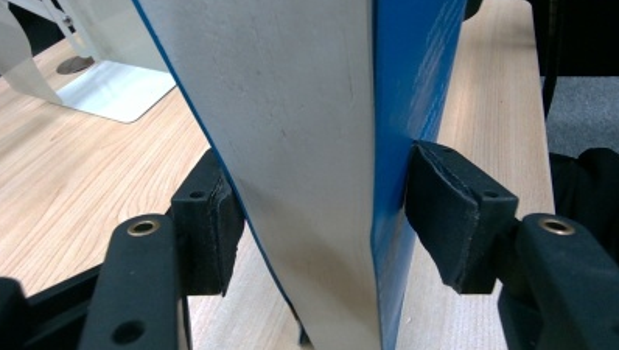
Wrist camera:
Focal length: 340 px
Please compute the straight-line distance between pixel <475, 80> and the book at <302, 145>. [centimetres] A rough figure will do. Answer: 30 centimetres
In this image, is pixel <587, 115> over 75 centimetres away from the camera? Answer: yep
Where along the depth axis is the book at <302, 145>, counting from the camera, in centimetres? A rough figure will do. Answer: 7 centimetres
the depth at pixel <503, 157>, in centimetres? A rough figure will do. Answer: 25 centimetres
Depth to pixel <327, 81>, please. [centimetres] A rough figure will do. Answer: 6 centimetres
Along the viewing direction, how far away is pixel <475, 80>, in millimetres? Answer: 314 millimetres
